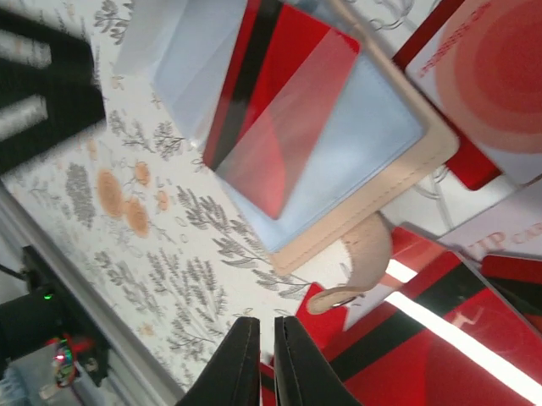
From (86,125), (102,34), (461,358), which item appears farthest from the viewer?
(102,34)

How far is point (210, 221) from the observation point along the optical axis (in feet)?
0.712

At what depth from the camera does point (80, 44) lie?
0.140 m

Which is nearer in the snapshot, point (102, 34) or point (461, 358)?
point (461, 358)

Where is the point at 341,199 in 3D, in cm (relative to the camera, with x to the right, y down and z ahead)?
(3.0, -0.2, 15.6)

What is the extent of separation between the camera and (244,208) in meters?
0.184

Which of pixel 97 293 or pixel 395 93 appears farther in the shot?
pixel 97 293

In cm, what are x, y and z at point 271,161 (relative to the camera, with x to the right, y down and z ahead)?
(0.0, -1.9, 16.7)

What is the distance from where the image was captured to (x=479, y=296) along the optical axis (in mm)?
125

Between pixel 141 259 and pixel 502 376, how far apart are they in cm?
24.2

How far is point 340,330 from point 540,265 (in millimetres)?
86

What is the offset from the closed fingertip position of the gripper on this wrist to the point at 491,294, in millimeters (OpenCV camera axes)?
(74, -4, 27)

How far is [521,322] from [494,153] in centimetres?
5.6

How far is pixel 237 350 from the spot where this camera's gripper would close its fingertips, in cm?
2.5

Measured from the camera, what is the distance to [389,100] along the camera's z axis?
0.131 metres

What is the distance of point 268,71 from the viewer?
153 millimetres

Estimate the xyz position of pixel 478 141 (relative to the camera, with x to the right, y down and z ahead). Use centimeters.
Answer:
(6.7, -2.0, 11.8)

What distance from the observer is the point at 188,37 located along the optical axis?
7.65 inches

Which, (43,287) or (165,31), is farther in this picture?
(43,287)

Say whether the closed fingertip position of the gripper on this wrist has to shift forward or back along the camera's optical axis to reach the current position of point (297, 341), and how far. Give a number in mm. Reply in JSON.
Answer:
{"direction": "back", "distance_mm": 20}

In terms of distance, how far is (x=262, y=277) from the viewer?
0.654ft

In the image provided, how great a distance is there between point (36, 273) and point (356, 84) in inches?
17.92

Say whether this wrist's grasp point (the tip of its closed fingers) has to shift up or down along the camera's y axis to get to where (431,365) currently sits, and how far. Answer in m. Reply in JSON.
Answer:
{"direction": "down", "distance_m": 0.029}

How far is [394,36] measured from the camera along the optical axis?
0.421ft

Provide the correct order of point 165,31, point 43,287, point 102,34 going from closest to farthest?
1. point 165,31
2. point 102,34
3. point 43,287

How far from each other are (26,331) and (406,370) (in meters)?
0.386

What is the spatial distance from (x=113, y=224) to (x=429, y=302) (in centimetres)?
25.2
